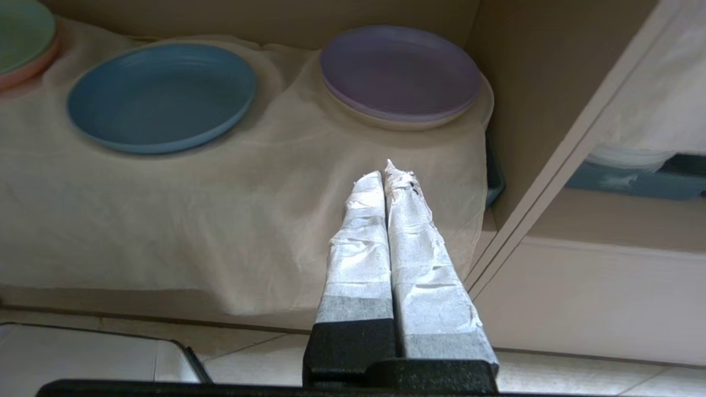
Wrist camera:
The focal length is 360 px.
Q: Order the spot at [505, 256] and the spot at [78, 107] by distance to the camera: which is closest?
A: the spot at [78, 107]
Q: Guess how far the spot at [527, 175] is from the lens. A rough figure will do.
A: About 40cm from the camera.
Q: How distant is the spot at [505, 256] from the spot at [78, 107]? A rough figure will do.
A: That's roughly 56cm.
Q: How far from the camera would you say the spot at [84, 65] is? A rough figure will do.
A: About 45cm from the camera.
Q: The spot at [529, 246] — depth? A rough figure will do.
A: I'd estimate 47cm.
Q: How far does the camera sit from the spot at [659, 147]? A rough figure will do.
A: About 46cm from the camera.
Q: So how far away from us is the spot at [63, 71] in this picture? A rough figure will do.
A: It's 43cm away.
Q: I'm wondering how far the spot at [529, 246] is from the spot at [63, 71]. A rough figure will do.
A: Just about 63cm.
